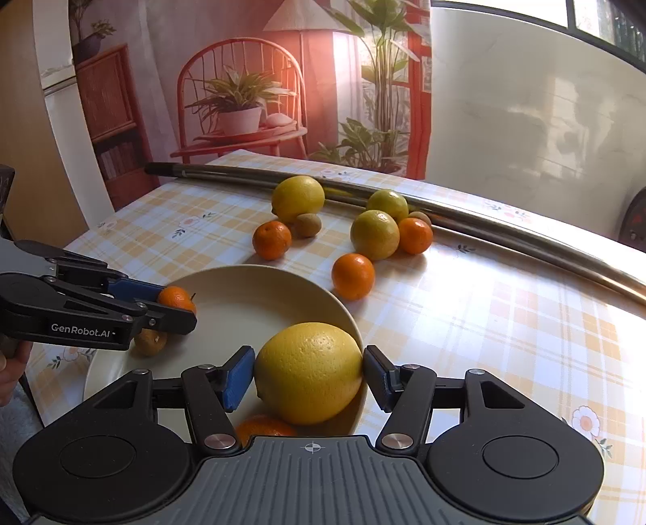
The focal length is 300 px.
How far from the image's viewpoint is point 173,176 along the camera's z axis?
0.547 meters

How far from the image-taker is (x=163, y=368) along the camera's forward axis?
0.204 meters

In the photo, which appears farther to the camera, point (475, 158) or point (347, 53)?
point (475, 158)

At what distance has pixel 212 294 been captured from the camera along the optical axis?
251 millimetres

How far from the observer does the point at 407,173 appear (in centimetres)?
111.6

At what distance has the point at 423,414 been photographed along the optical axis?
2.62 inches

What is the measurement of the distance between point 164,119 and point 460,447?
105.6 centimetres

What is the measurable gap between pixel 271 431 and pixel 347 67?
1.054 meters

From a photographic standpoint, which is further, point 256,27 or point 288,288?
point 256,27

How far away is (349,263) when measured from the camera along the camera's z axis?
0.789 feet

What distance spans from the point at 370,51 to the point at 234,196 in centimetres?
80.4

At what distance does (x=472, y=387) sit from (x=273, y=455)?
2.35 inches

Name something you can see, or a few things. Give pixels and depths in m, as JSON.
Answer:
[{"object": "grapefruit", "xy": [309, 372], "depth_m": 0.127}]

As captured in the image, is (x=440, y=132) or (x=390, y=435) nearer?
(x=390, y=435)

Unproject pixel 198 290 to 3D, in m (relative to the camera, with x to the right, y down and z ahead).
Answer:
(-0.096, 0.007, 0.249)

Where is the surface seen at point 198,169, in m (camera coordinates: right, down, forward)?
(-0.203, -0.207, 0.501)

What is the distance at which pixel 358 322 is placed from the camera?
0.765 ft

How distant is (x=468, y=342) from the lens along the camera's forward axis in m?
0.205
